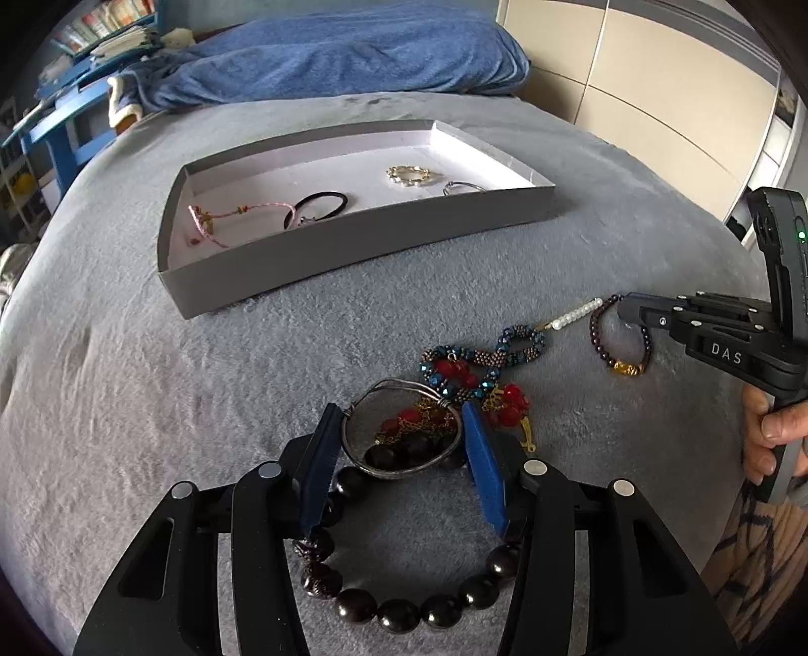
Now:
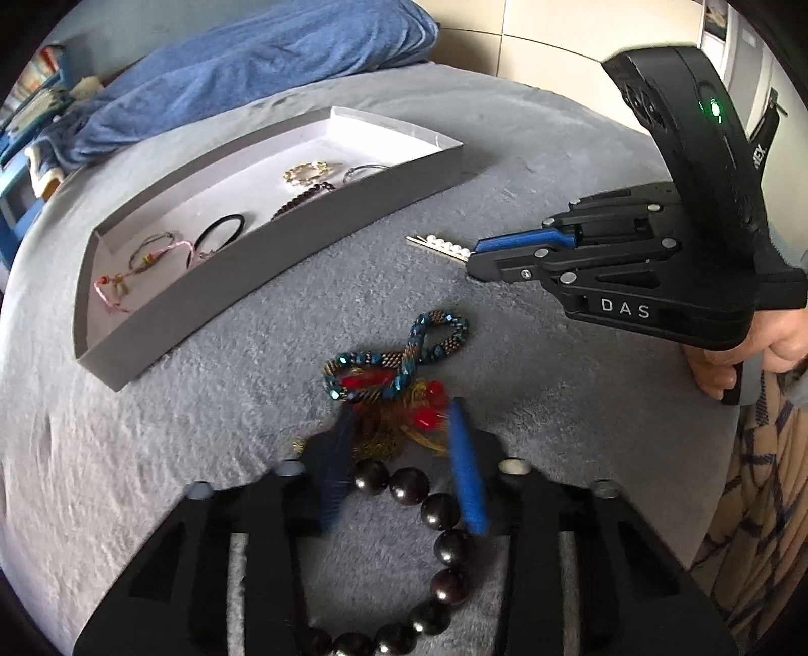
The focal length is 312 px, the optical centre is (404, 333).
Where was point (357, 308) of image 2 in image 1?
[453, 303]
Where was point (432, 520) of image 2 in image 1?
hidden
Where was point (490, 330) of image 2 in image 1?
[562, 349]
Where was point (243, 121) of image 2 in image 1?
[337, 110]
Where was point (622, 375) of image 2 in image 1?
[659, 412]
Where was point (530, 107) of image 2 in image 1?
[606, 163]
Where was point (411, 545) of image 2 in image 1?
[474, 519]
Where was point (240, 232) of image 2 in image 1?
[342, 209]
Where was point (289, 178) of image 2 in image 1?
[392, 174]
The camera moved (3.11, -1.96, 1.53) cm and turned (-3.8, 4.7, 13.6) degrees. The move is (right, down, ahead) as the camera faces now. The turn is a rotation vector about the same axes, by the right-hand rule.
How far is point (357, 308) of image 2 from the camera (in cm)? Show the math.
Match in image 1: (453, 303)
Lens distortion: small
With the camera's turn undone = (453, 303) rotated by (3.8, -4.7, -13.6) degrees = (417, 275)
Disparity in x = 417 - 357 = 60 px
Pixels from centre = 417 - 404 = 13 px
Depth = (focal length * move right - pixels from centre * move ahead) / disparity = (312 * 3.11 - 13 * 1.53) / 60 = (970.32 - 19.89) / 60 = 950.43 / 60 = 15.8 cm
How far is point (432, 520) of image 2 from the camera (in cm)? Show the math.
Match in image 1: hidden, so can't triangulate
Estimated depth ≈ 9.3 cm
